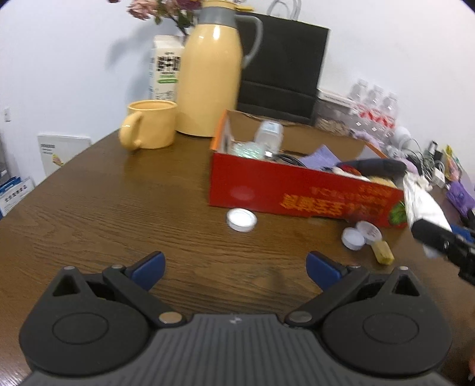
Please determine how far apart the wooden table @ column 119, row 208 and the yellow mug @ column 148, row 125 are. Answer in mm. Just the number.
181
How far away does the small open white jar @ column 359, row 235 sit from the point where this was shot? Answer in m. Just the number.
0.241
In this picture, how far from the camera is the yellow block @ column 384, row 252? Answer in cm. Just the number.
22.0
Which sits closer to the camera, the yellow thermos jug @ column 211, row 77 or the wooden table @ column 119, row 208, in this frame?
wooden table
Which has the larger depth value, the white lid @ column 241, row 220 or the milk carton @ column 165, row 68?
milk carton
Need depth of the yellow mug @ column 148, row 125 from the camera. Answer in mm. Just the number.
351
